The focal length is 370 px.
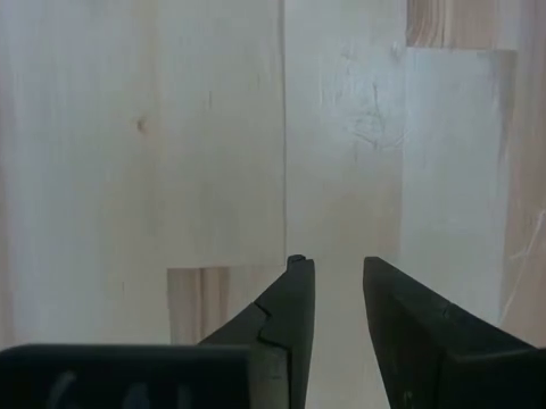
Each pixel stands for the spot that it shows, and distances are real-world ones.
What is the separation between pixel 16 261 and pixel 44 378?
0.119 metres

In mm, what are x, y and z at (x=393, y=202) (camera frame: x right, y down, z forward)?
(45, -1, 136)

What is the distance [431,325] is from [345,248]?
75 millimetres

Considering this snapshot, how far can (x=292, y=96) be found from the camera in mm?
131

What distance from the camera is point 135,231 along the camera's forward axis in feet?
0.444

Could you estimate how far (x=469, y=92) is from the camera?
13.2cm

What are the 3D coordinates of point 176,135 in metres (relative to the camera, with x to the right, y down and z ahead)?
(-0.033, -0.024, 0.132)

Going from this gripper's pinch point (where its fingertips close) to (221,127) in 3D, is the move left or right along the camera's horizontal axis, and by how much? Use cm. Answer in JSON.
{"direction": "left", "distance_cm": 3.8}

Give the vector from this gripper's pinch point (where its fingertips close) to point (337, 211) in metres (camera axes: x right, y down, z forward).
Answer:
(0.004, -0.016, 0.029)

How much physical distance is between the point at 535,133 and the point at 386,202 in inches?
2.55

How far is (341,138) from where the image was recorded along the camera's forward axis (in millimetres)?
133

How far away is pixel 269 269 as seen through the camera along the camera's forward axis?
138 mm

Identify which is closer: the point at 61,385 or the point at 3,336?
the point at 61,385

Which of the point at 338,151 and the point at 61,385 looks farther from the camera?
the point at 338,151

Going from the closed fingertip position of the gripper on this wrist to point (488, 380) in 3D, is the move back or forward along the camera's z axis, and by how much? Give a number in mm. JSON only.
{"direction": "back", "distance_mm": 63}

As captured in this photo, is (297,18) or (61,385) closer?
(61,385)

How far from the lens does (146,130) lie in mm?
131

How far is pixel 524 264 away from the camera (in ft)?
0.461

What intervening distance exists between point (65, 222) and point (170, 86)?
5.9 centimetres

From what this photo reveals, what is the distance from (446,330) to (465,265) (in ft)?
0.302

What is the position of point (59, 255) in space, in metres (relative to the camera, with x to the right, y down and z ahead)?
(-0.074, 0.018, 0.136)

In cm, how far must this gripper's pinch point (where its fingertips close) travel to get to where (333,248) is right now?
3.0

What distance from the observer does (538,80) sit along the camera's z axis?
0.132m

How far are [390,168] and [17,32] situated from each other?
13.3 centimetres

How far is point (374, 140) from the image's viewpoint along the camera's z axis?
0.437 ft
